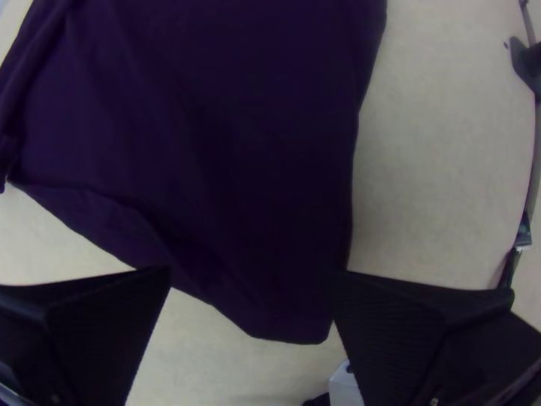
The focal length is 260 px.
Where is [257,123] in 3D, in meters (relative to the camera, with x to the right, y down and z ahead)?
(-0.007, -0.045, 0.142)

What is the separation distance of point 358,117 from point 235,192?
0.084 meters

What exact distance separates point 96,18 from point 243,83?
15.8cm

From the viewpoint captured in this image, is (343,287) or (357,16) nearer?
(343,287)

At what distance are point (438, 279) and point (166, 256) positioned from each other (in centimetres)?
18.4

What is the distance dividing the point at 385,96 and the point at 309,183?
0.244ft

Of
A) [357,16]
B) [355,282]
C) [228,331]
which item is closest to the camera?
[355,282]

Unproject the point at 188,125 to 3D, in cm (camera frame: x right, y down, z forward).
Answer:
(-4.8, -4.6, 14.4)

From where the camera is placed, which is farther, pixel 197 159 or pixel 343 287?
pixel 197 159

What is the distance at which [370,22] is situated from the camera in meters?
0.128

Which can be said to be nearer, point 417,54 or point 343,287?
point 343,287

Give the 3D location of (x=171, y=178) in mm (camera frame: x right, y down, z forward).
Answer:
(-60, -15, 149)

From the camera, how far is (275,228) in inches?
5.85

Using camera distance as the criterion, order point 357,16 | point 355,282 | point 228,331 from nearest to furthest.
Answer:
1. point 355,282
2. point 357,16
3. point 228,331

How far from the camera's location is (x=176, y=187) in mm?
149

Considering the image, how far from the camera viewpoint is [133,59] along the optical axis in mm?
143

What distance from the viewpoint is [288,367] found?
0.159 m

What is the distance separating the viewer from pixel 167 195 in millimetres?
150

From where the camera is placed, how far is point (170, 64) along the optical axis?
14.3 centimetres

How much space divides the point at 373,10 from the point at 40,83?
284 mm

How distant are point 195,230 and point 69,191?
0.375 feet

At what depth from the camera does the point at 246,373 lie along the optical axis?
161 millimetres

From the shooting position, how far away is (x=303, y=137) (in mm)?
140
